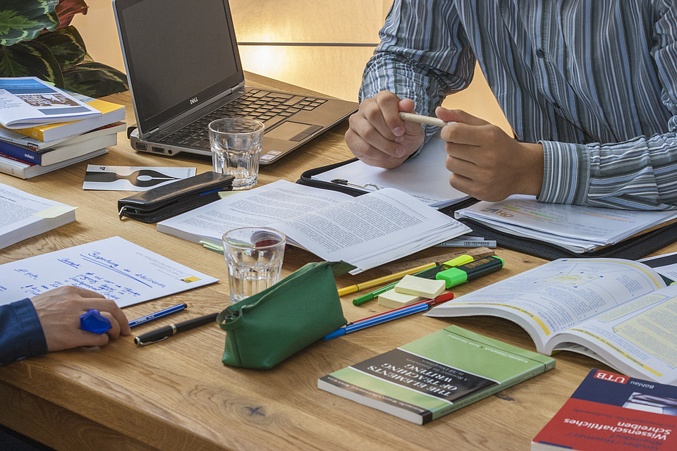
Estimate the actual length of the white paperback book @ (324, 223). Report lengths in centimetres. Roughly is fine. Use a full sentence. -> The estimate for the length of the white paperback book @ (324, 223) is 38 centimetres.
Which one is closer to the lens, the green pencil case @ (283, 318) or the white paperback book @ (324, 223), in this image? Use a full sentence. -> When the green pencil case @ (283, 318) and the white paperback book @ (324, 223) are compared by distance to the camera, the closer is the green pencil case.
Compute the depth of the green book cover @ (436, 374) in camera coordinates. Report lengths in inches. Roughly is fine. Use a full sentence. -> Looking through the camera, the green book cover @ (436, 374) is about 41 inches away.
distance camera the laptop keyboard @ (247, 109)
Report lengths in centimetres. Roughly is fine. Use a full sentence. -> In this image, the depth of the laptop keyboard @ (247, 109) is roughly 185 centimetres.
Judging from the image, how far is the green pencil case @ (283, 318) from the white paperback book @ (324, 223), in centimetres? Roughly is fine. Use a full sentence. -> From the green pencil case @ (283, 318) to the white paperback book @ (324, 223) it is 28 centimetres.
